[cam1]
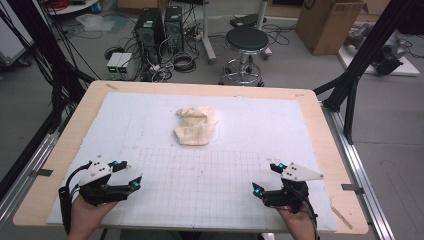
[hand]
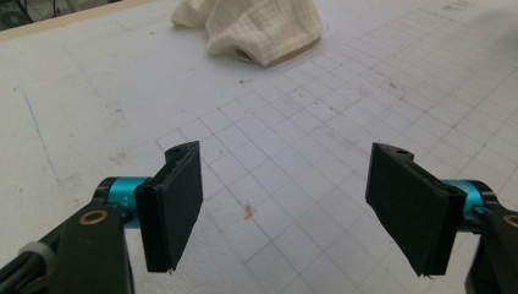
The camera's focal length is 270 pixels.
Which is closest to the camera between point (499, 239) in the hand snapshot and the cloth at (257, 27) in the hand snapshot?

point (499, 239) in the hand snapshot

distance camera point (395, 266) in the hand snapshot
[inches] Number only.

5.9

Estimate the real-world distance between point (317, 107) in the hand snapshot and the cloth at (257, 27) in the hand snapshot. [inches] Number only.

4.2

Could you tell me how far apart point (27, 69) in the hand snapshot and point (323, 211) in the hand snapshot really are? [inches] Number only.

13.0

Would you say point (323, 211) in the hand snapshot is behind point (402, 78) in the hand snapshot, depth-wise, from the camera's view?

nope

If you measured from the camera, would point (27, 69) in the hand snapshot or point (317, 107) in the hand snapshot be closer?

point (317, 107) in the hand snapshot

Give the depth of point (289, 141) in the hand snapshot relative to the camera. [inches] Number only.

8.2

